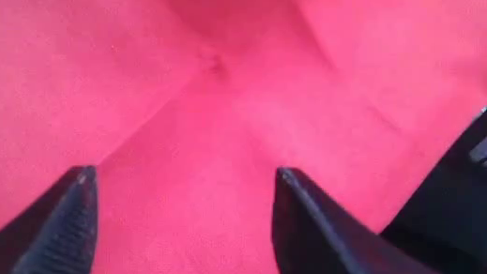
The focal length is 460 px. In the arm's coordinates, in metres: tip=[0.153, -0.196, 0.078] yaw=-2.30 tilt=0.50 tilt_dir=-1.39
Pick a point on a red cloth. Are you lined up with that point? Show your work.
Red cloth: pixel (70, 24)
Spot straight below the gripper: (130, 158)
Offset right in the picture ≈ -0.024 m
Offset up in the picture ≈ 0.057 m
Picture right, in the arm's axes = (cos(yaw), sin(yaw)) = (cos(-2.30), sin(-2.30)) = (-0.666, -0.746)
Picture up, in the arm's axes = (-sin(yaw), cos(yaw)) = (0.746, -0.666)
Move = offset right × picture right + offset up × picture up = -0.024 × (-0.666, -0.746) + 0.057 × (0.746, -0.666) = (0.059, -0.020) m
Target = tip + move = (0.153, -0.196) + (0.059, -0.020) = (0.212, -0.216) m
Length of the move = √(0.059² + (-0.020)²) = 0.062 m
Lined up (within 0.02 m)? 0.062 ≥ 0.02, so no
